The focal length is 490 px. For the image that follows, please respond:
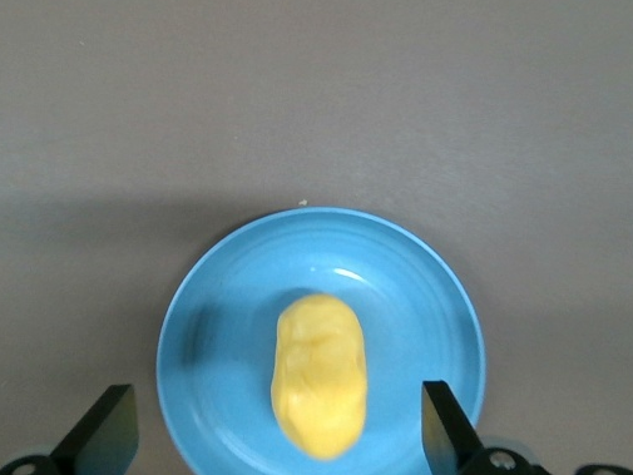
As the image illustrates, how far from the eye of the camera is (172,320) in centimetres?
29.3

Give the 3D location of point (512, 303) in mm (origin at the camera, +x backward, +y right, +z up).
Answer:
(-315, 126, -43)

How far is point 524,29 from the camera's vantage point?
302 mm

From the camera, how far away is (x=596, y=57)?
30.4 centimetres

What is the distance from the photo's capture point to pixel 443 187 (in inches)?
12.16

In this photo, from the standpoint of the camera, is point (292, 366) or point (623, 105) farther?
point (623, 105)

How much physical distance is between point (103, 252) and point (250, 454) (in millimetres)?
158

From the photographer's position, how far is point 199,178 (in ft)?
1.006

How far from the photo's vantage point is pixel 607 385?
1.048 ft

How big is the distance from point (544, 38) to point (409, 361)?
0.730 feet

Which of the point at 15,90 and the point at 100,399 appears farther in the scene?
the point at 15,90

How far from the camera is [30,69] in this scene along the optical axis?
0.301 metres

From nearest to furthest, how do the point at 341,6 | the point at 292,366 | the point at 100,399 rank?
the point at 100,399 → the point at 292,366 → the point at 341,6

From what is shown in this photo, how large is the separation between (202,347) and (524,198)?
225 mm

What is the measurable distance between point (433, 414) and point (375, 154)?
0.197m

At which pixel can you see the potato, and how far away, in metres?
(320, 376), 0.256 metres

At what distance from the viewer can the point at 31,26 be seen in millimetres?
299

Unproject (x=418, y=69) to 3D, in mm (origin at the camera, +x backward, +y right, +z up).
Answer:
(-303, 64, 107)
